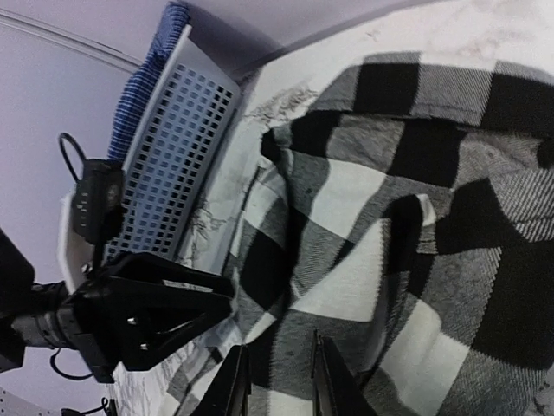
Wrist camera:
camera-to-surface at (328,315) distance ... 10.8 centimetres.
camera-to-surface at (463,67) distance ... 10.5 centimetres.
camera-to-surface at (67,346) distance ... 17.9 centimetres.
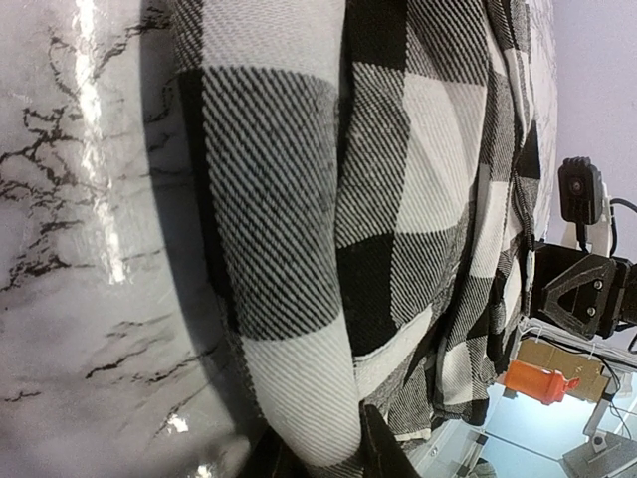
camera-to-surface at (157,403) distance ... 6.0 centimetres.
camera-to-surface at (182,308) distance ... 6.2 centimetres.
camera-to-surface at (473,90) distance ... 6.6 centimetres.
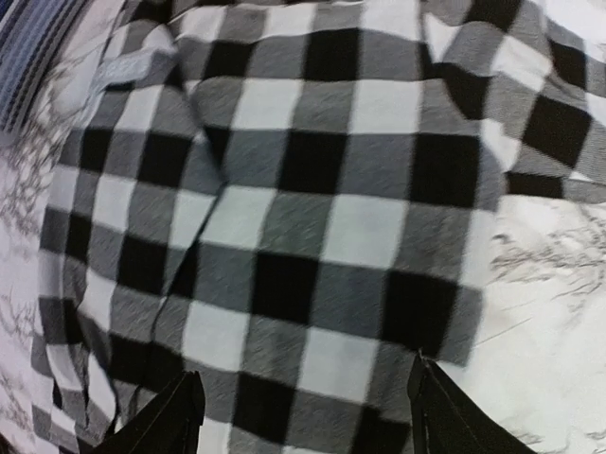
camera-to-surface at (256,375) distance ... 18.6 centimetres.
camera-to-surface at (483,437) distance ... 5.1 centimetres.
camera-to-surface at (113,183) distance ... 21.1 centimetres.
